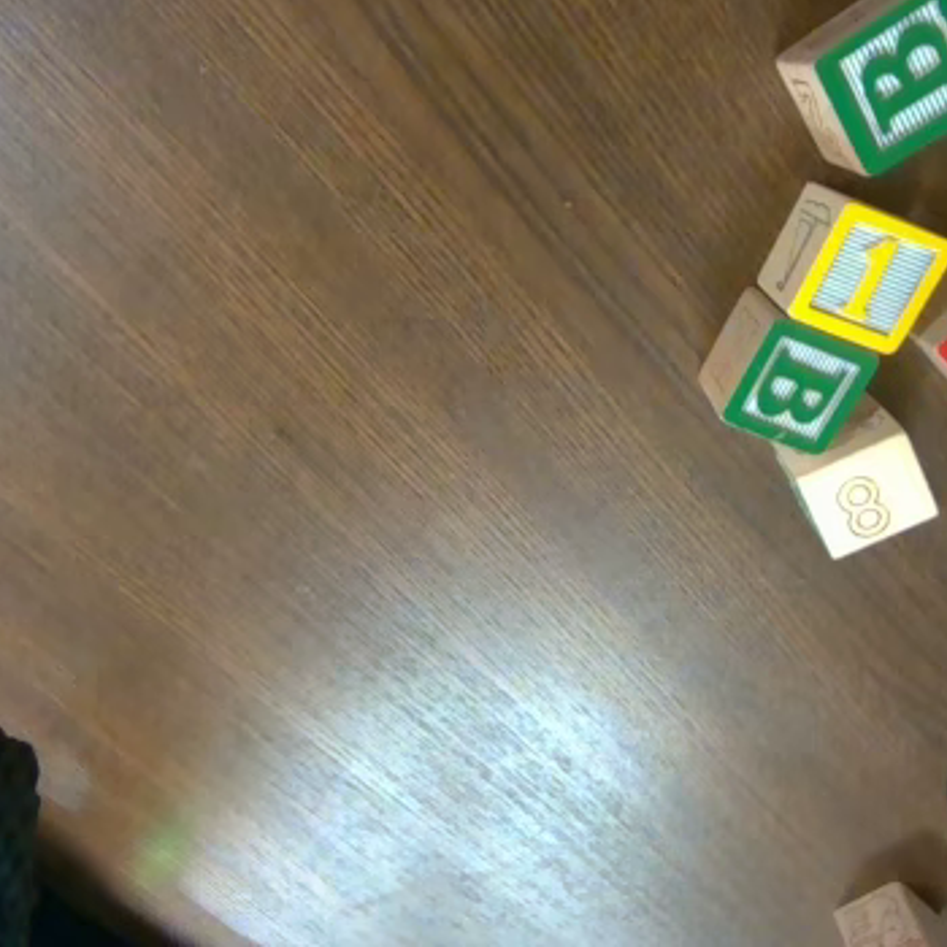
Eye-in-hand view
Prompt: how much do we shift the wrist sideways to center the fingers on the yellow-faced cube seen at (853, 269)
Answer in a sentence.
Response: In the left-right direction, the yellow-faced cube seen at (853, 269) is displaced from the claw by 3.6 inches to the right.

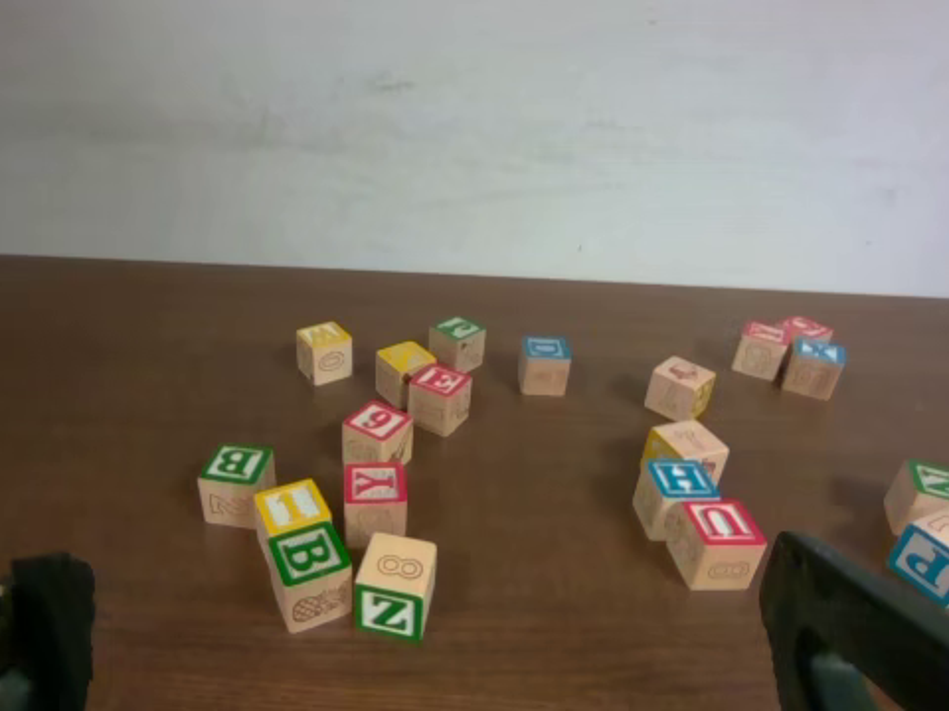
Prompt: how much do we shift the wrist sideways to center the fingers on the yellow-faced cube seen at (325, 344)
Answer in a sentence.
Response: In the left-right direction, the yellow-faced cube seen at (325, 344) is displaced from the claw by 2.2 inches to the left.

